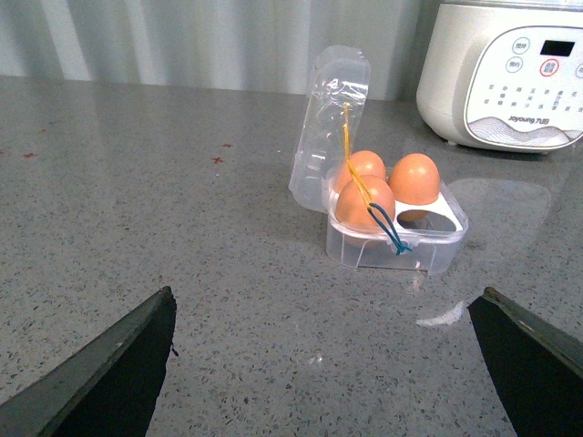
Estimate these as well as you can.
Input: Is the egg at (367, 163) located on the left relative to the gripper in this image? Answer yes or no.
Output: no
Input: How far ahead, along the approach direction, is the egg at (367, 163) from the gripper fingers? No need to be exact.
Output: 19 centimeters
